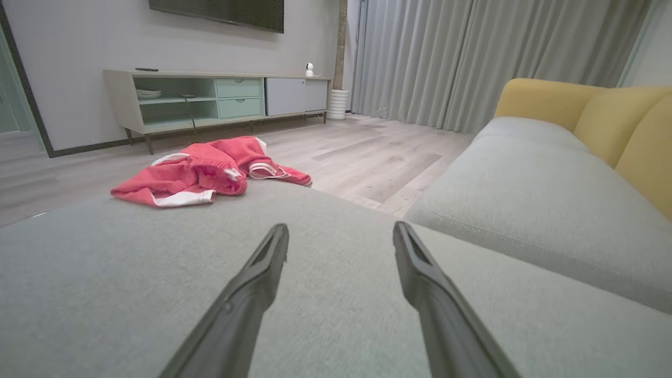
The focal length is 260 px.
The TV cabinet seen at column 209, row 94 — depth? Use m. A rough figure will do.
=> 1.93 metres.
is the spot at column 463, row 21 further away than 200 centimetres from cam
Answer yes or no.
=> Yes.
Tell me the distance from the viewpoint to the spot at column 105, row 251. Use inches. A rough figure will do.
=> 12 inches.
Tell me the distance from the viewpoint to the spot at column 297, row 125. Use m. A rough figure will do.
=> 2.97 metres.
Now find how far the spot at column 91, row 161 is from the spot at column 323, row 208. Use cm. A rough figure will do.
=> 191 centimetres.
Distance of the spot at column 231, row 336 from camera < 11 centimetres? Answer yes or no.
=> Yes.
